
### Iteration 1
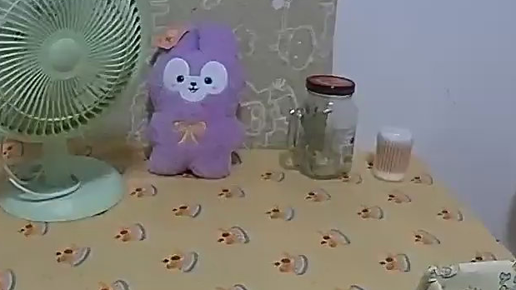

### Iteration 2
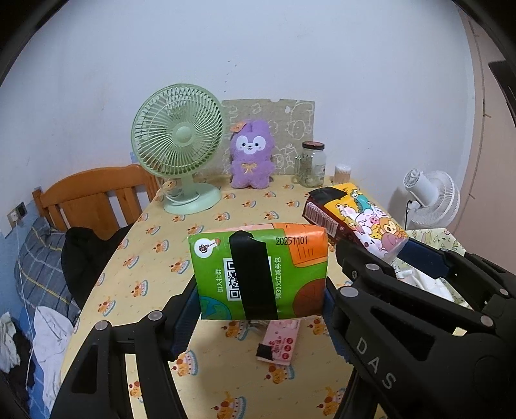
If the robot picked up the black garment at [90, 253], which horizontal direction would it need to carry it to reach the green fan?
Right.
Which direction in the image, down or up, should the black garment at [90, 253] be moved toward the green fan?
Up.
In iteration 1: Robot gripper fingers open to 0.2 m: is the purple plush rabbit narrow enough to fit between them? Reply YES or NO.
YES.
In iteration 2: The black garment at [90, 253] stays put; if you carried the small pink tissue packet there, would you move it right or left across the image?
Left.
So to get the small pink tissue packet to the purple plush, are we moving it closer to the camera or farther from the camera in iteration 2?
Farther.
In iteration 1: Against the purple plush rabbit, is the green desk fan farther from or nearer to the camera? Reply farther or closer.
Closer.
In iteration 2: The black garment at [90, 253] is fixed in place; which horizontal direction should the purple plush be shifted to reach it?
Left.
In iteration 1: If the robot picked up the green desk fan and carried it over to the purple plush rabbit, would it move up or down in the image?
Down.
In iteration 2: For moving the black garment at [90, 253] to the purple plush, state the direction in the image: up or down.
Up.
